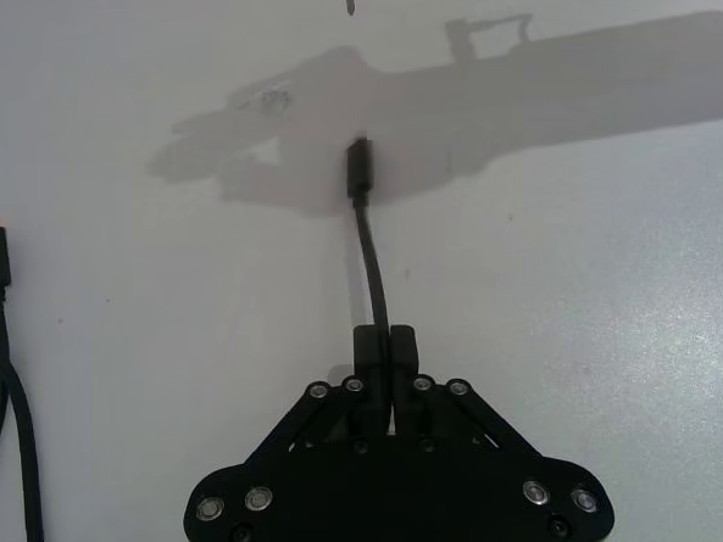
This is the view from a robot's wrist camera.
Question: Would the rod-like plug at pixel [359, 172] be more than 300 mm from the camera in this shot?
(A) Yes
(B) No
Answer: B

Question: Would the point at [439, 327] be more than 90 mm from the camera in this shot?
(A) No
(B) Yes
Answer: B

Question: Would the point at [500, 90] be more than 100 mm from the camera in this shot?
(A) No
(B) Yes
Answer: B

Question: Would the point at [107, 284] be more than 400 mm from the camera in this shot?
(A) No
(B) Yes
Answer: A

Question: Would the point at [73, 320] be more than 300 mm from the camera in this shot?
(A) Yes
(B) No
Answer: B

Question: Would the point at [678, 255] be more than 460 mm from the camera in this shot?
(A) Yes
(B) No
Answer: B

